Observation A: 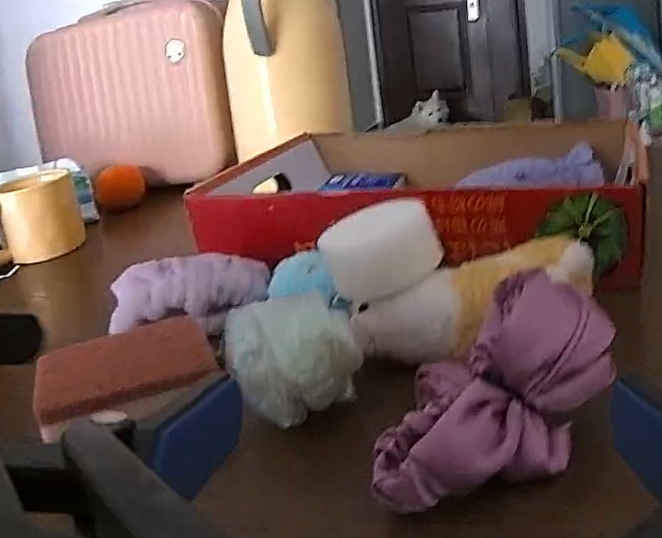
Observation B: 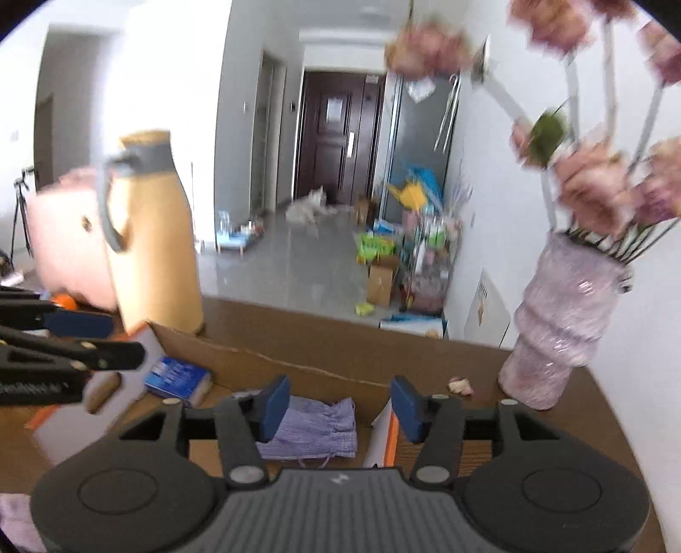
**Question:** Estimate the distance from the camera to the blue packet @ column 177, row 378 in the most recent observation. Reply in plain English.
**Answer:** The camera is separated from the blue packet @ column 177, row 378 in the most recent observation by 34.2 cm.

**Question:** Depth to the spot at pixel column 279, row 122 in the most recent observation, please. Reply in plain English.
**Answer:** The scene depth at the spot at pixel column 279, row 122 in the most recent observation is 349.2 cm.

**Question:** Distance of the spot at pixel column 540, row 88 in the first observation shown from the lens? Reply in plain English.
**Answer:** From where the picture was taken, the spot at pixel column 540, row 88 in the first observation shown is about 419.6 cm away.

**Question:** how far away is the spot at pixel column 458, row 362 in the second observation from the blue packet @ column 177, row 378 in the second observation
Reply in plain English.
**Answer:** In the real scene, the blue packet @ column 177, row 378 in the second observation and the spot at pixel column 458, row 362 in the second observation are separated by 40.7 cm, point to point.

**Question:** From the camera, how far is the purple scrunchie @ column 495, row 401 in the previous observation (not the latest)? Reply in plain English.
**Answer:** The range from the camera to the purple scrunchie @ column 495, row 401 in the previous observation (not the latest) is 24.9 cm.

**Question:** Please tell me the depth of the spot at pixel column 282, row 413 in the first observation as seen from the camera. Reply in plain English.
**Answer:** The spot at pixel column 282, row 413 in the first observation has a depth from the camera of 30.1 cm.

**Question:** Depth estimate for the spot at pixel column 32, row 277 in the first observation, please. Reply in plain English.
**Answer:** Looking through the camera, the spot at pixel column 32, row 277 in the first observation is about 60.1 cm away.

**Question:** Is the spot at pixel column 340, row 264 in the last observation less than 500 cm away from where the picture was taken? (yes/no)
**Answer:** Yes

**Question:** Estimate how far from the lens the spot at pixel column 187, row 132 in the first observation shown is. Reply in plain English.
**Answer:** The camera sees the spot at pixel column 187, row 132 in the first observation shown at a depth of 81.0 cm.

